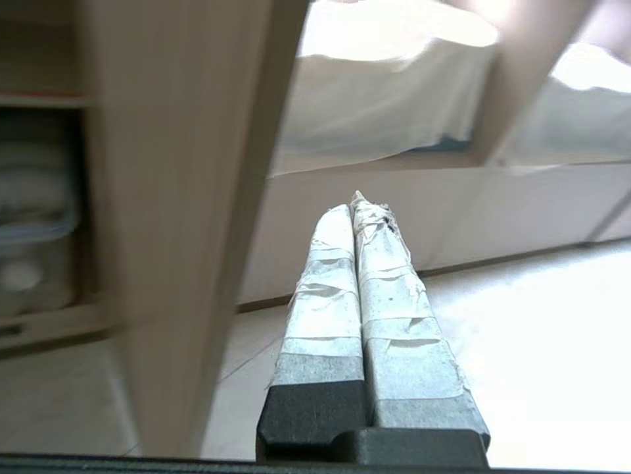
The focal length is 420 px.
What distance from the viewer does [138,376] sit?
1.898ft

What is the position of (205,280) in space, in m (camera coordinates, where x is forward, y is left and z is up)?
(0.246, 0.064, -0.025)

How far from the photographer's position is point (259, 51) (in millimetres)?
149

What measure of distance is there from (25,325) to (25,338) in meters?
0.029

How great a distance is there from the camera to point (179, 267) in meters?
0.292

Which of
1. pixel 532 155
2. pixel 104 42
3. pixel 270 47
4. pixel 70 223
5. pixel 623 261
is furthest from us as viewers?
pixel 623 261

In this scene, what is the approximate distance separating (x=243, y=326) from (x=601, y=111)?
1.112 m

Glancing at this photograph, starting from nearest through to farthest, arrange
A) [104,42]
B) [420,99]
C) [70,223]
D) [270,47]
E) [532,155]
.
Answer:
[270,47]
[104,42]
[70,223]
[420,99]
[532,155]

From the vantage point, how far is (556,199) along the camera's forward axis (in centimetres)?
124.4

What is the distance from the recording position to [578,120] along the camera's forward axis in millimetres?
1128

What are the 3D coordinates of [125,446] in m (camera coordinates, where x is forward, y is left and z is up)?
(0.748, 0.338, -0.372)

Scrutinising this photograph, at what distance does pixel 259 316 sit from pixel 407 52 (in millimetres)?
654

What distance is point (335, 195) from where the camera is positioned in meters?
0.850

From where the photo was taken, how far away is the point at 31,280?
0.732 metres

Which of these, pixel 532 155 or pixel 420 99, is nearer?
pixel 420 99

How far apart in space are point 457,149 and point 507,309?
1.772 feet

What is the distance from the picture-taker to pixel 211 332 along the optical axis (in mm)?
261

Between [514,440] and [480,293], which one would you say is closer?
[514,440]

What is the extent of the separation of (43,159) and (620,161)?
4.962ft

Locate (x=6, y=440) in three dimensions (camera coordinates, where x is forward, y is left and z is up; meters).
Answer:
(0.708, 0.521, -0.342)

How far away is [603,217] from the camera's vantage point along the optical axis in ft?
4.825

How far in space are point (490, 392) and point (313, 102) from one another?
0.806 m
